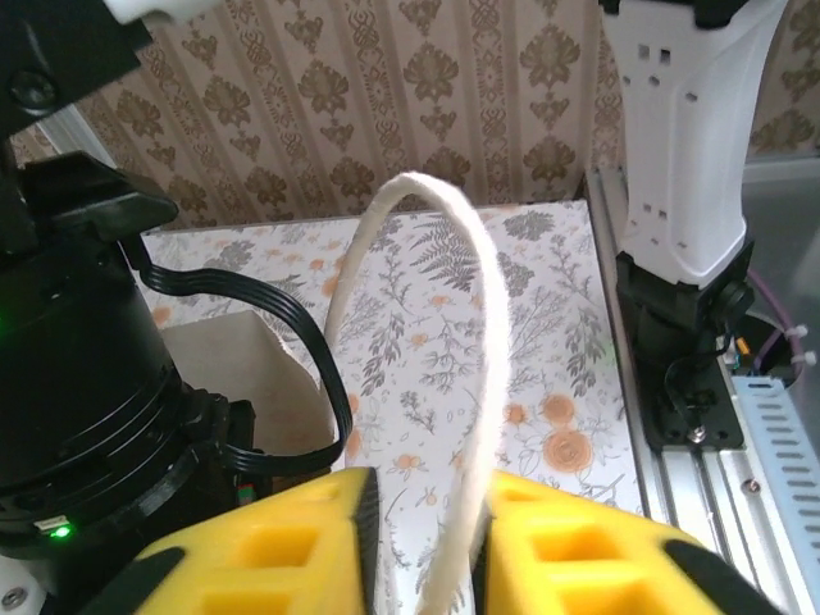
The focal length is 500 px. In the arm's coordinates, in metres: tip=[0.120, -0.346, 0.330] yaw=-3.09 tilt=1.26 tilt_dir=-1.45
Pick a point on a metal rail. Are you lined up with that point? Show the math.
Metal rail: pixel (723, 504)
Going straight down, the gripper lands: below the picture
Gap right in the picture: about 0.167 m
Gap up in the picture: about 0.119 m
Picture right, in the arm's axes = (cos(yaw), sin(yaw)) = (cos(-3.09), sin(-3.09)) = (-0.999, -0.052)
Picture up, in the arm's axes = (-sin(yaw), cos(yaw)) = (0.052, -0.999)
Move = gap right * picture right + gap up * picture up = 0.167 * (-0.999, -0.052) + 0.119 * (0.052, -0.999) = (-0.161, -0.128) m
Target = tip + move = (0.120, -0.346) + (-0.161, -0.128) = (-0.041, -0.474) m
Length of the move = sqrt((-0.161)^2 + (-0.128)^2) = 0.206 m
Lined up (within 0.02 m)? 0.206 >= 0.02, so no
